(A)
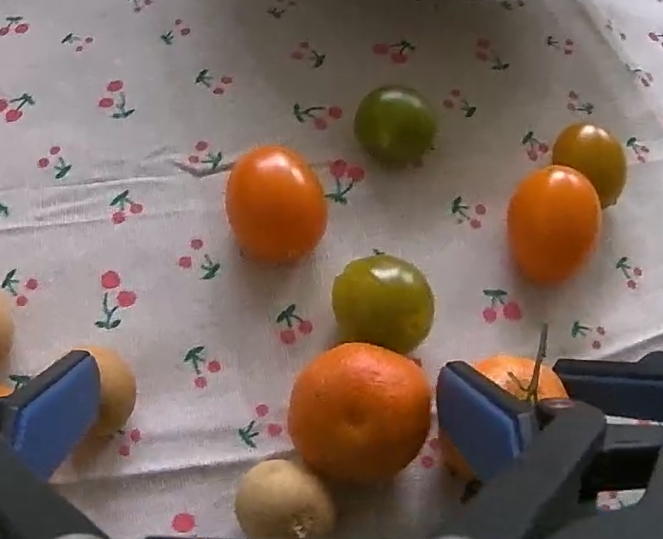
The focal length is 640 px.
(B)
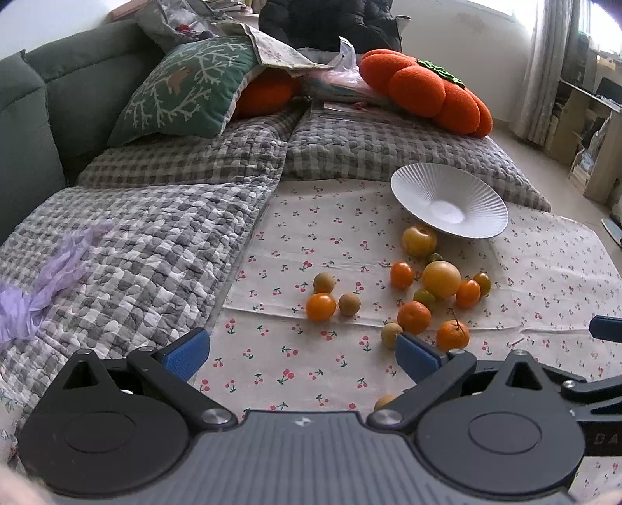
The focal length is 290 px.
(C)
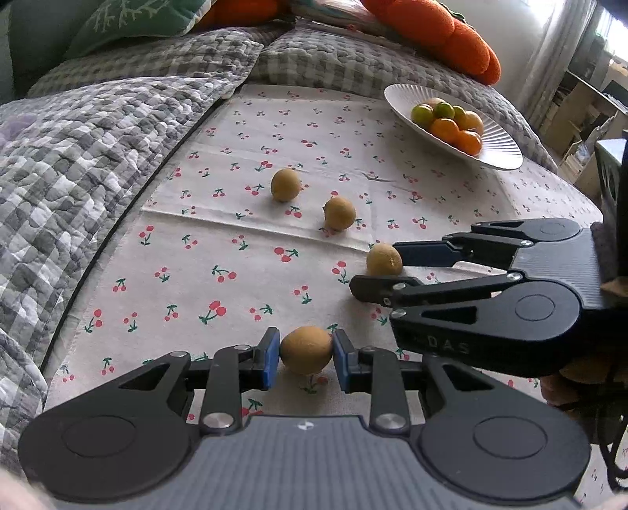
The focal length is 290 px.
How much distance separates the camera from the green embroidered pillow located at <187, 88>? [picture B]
18.4 in.
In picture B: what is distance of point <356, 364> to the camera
11.3 in.
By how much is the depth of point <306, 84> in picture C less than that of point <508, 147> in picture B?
49.0 in.
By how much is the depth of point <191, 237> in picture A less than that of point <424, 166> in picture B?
11.4 in.
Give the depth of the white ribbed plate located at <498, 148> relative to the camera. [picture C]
12.8 in.
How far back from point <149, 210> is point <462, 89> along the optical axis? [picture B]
4.9 in.
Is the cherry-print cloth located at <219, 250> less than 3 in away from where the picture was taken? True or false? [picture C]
False.
